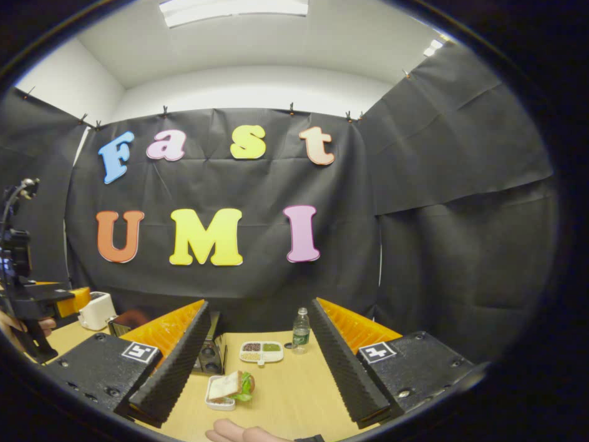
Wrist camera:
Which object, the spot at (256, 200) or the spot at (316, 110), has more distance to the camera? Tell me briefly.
The spot at (316, 110), I'd say.
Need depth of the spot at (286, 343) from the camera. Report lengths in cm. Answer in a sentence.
The camera is 69.9 cm from the spot at (286, 343).
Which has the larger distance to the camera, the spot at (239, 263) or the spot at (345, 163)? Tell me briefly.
Looks like the spot at (345, 163).
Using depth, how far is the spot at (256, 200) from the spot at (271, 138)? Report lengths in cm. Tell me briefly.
Estimated: 42.9 cm.
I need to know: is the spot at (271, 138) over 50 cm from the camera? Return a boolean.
true
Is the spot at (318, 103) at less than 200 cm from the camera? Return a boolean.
true
